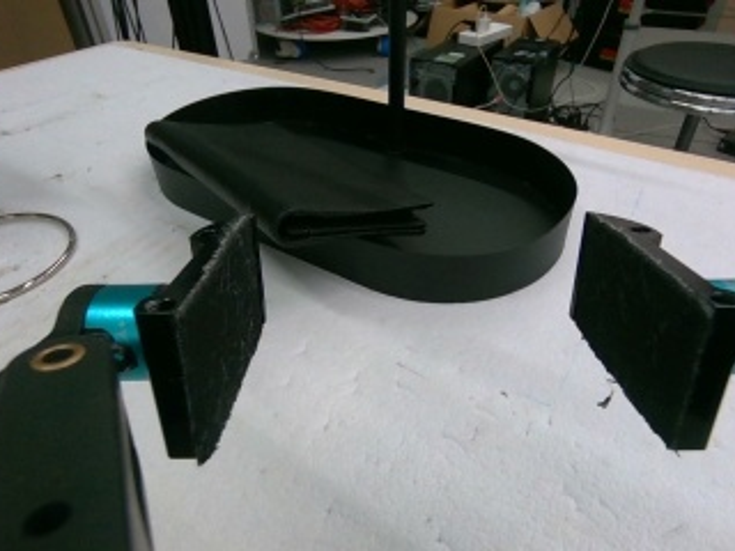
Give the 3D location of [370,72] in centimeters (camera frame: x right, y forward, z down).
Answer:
(1.9, 256.7, -104.8)

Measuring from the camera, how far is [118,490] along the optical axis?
4.9cm

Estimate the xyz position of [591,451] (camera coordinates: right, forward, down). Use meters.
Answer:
(0.083, 0.183, 0.065)

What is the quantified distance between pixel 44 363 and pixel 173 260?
22.6 centimetres

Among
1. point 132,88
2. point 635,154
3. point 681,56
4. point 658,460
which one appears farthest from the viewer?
point 681,56

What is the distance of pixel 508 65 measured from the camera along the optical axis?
5.266 feet

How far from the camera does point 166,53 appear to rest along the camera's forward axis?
63.4 cm

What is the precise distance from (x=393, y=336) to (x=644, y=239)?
0.151 meters

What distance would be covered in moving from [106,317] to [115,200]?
29.2 cm

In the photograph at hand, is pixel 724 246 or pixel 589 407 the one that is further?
pixel 724 246

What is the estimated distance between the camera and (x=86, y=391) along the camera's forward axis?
0.203ft

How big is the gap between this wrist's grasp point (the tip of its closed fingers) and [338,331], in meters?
0.127

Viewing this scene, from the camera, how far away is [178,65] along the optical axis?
58.4 cm

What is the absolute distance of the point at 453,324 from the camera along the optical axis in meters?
0.237

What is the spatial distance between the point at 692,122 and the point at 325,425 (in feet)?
3.606

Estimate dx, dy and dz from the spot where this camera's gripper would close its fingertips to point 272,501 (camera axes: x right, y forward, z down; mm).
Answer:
(-44, 60, 72)

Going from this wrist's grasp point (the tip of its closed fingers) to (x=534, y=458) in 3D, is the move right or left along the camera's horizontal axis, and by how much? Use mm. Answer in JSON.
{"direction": "right", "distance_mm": 50}

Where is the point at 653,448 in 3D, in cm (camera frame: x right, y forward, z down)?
(10.6, 18.2, 6.5)

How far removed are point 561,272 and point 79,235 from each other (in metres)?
0.283

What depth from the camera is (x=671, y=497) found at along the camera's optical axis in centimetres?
16.8

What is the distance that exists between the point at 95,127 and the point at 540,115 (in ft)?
5.484

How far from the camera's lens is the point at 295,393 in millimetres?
208

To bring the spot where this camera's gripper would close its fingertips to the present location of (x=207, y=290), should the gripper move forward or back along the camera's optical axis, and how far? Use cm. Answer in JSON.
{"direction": "back", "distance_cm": 3.1}

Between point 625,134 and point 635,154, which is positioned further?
point 625,134

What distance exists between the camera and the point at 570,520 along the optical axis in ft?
0.537

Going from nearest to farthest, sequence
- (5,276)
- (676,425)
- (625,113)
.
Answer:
(676,425), (5,276), (625,113)

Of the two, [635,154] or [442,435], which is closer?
[442,435]
